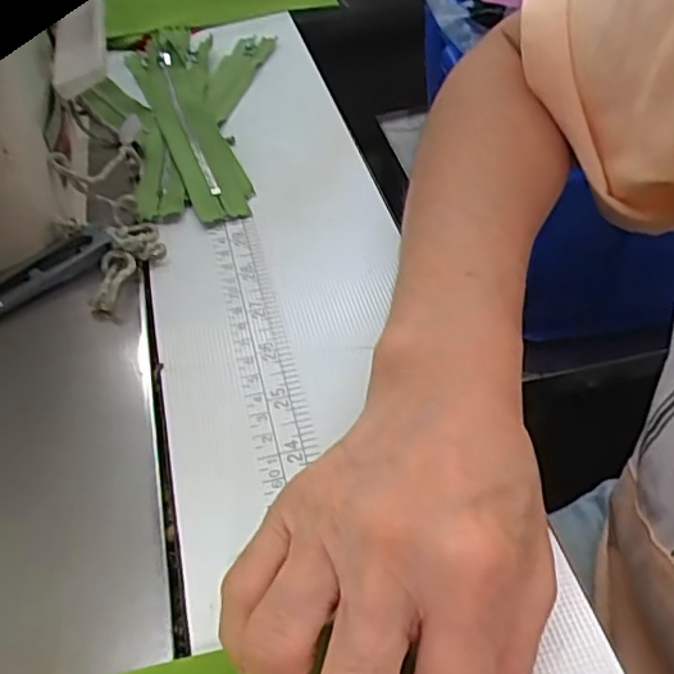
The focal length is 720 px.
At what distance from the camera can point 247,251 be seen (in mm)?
338

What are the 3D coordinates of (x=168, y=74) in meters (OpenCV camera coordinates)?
(-0.105, -0.163, 0.447)

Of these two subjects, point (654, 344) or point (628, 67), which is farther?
point (654, 344)

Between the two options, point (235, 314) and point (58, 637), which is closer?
point (235, 314)

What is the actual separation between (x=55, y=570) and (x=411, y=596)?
0.57 metres

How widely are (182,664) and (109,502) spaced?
1.585ft

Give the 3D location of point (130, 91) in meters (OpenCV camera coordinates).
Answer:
(-0.129, -0.153, 0.448)

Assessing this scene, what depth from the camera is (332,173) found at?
44.3 centimetres

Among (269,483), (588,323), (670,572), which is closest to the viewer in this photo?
(269,483)

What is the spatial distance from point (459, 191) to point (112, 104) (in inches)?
10.20

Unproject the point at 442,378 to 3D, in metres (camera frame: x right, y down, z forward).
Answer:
(0.033, 0.013, 0.225)

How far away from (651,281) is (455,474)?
0.48 meters

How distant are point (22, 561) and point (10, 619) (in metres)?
0.05

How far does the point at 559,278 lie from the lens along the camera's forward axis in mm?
589

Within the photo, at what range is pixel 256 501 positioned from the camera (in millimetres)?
246

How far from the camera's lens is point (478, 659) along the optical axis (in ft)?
0.54

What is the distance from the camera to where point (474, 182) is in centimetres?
28.6

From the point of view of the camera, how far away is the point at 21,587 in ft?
2.11

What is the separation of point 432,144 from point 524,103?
4.4 centimetres

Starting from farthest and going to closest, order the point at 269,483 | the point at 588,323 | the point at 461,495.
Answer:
the point at 588,323 → the point at 269,483 → the point at 461,495

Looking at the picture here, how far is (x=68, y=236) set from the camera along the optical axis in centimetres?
33.8

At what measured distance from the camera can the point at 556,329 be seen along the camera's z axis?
609 mm
